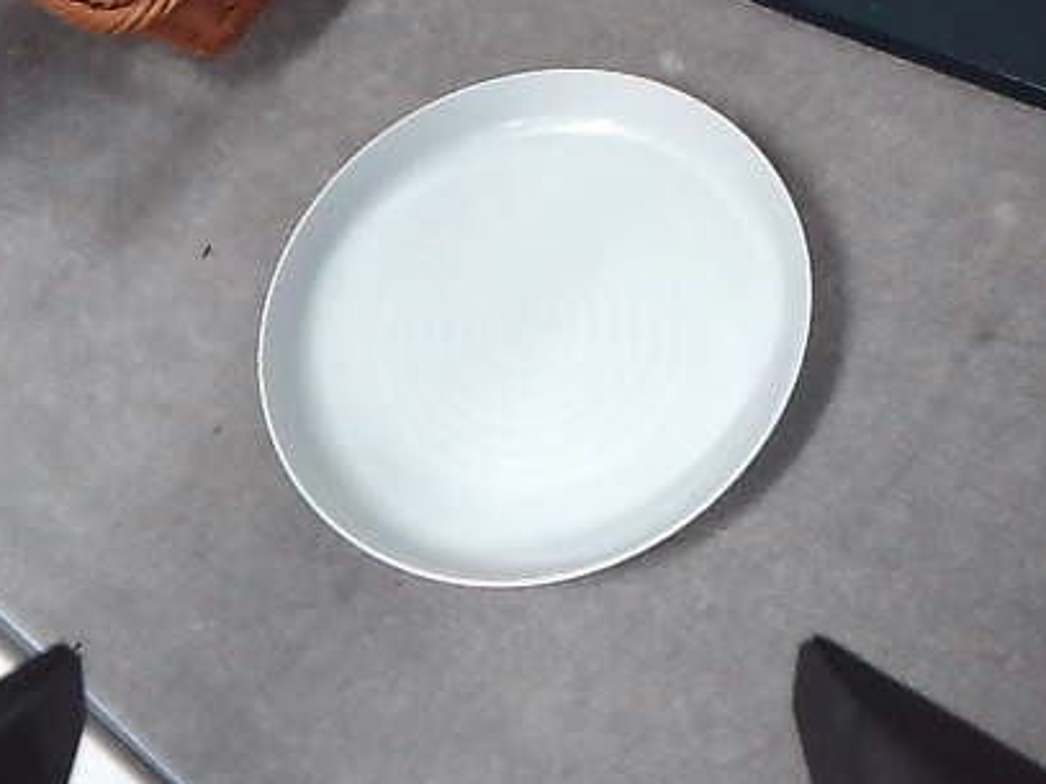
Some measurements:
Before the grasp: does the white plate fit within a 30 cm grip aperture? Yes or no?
Yes.
